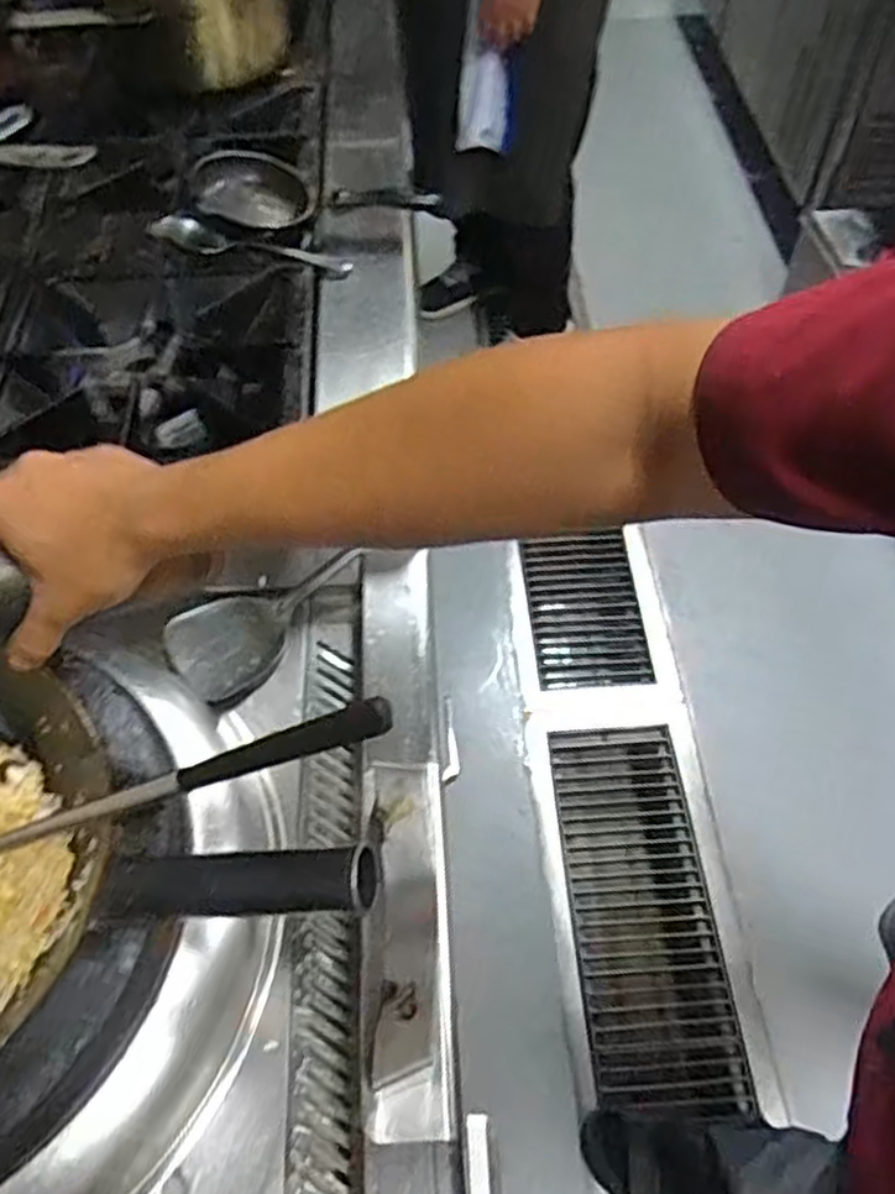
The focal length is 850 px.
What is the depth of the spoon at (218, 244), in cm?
87.0
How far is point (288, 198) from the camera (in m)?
0.861
